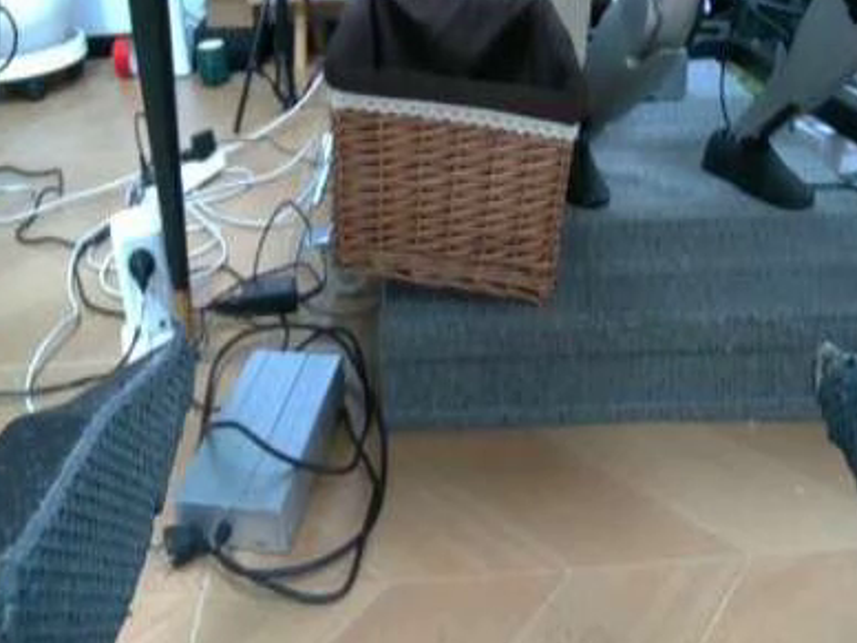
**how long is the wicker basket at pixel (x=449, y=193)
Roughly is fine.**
That's around 29 cm.

